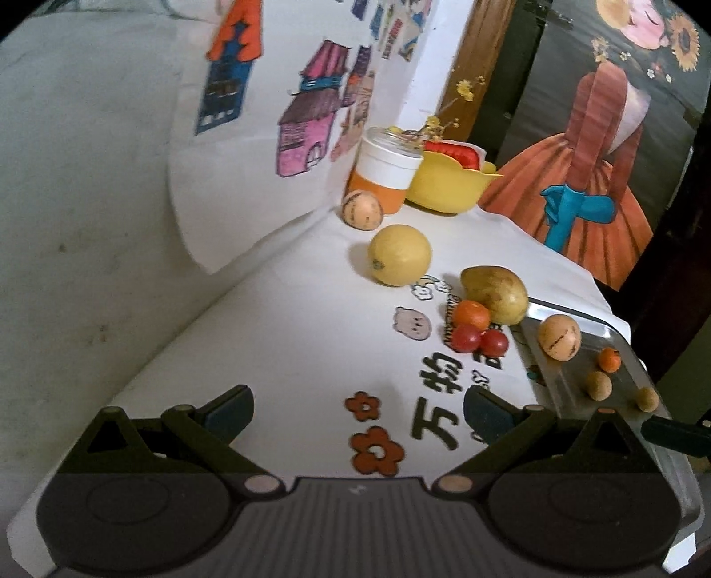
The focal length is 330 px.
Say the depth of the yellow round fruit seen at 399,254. 26.8 cm
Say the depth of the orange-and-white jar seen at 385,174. 38.7 cm
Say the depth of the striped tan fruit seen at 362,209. 35.6 cm
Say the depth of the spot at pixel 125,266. 12.3 cm
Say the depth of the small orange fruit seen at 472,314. 26.1 cm
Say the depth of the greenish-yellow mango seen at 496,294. 27.1 cm
